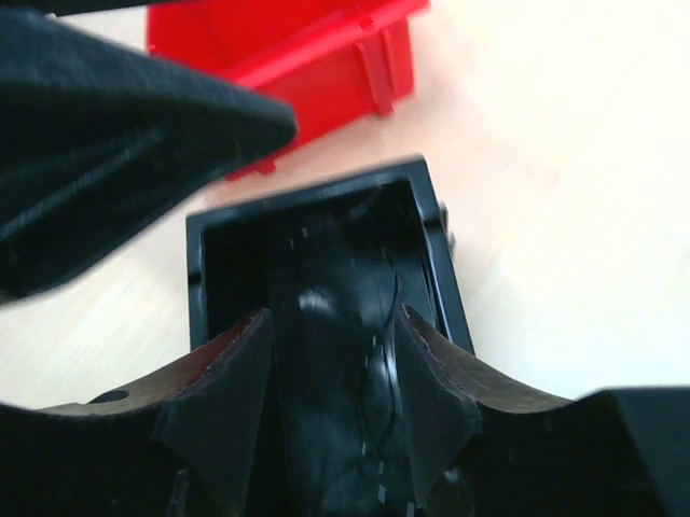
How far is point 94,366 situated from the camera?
11.25 inches

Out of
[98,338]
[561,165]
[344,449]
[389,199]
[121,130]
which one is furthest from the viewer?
[98,338]

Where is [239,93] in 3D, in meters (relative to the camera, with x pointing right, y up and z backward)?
(-0.025, 0.039, -0.098)

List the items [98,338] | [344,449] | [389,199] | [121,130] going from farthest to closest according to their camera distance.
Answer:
[98,338], [344,449], [389,199], [121,130]

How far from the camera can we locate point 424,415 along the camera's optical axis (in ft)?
0.313

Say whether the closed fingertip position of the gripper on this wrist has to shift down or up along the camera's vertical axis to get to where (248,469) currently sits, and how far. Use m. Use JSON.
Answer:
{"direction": "down", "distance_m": 0.036}

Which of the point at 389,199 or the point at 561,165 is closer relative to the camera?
the point at 389,199

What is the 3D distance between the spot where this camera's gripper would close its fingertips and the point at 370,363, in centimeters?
10.4

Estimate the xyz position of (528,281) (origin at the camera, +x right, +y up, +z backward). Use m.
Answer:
(0.102, -0.011, -0.239)

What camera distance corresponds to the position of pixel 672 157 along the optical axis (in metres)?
0.241

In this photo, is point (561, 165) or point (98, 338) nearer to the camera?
point (561, 165)

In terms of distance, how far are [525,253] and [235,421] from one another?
0.198m

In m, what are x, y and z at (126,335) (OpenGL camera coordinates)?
(-0.150, -0.050, -0.288)

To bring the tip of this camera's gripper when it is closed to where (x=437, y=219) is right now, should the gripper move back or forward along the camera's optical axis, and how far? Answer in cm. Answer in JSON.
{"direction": "forward", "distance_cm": 3.3}

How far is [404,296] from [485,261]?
5.1 cm

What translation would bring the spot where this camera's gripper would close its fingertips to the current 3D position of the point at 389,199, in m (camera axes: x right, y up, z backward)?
(0.026, 0.049, -0.057)

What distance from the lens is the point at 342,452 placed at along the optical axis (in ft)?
0.761

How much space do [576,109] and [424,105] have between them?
0.095m

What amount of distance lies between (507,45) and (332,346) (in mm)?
232

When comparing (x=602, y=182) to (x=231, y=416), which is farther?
(x=602, y=182)

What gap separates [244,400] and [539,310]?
182mm

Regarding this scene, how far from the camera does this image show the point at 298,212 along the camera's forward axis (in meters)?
0.208

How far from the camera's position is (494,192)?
0.850 ft

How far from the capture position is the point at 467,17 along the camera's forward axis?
0.989ft

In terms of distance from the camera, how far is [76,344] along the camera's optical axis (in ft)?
0.966

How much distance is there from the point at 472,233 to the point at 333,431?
0.459ft

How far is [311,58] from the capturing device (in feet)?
0.731
